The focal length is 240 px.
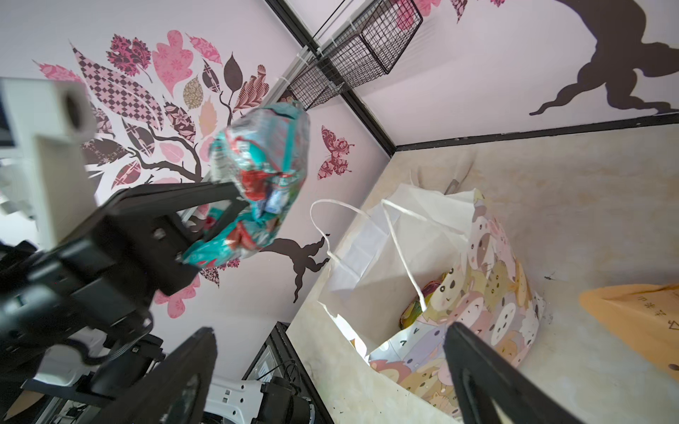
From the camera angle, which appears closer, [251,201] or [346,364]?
[251,201]

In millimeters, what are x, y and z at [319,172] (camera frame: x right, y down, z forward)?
(-36, -95, 835)

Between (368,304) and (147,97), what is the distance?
683 millimetres

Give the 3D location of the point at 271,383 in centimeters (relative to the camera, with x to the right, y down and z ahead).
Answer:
(-11.0, 32.3, 44.7)

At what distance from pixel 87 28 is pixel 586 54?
100.6 cm

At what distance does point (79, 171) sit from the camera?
0.15 metres

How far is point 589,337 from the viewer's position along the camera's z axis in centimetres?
30.9

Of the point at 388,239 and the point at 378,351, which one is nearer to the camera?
the point at 378,351

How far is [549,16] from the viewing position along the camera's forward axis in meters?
0.41

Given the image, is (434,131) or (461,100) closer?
(461,100)

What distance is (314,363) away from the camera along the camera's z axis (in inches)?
23.58

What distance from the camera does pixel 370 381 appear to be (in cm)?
47.6

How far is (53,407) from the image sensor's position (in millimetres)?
648

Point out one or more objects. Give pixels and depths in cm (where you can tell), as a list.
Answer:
- paper bag [367,239]: 35.6 cm
- tan-orange packet [632,315]
- counter [588,184]: 40.6 cm

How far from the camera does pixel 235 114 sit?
0.69 metres

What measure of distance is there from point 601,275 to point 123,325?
0.54m

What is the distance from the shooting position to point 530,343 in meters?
0.32

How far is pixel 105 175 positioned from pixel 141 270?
593mm
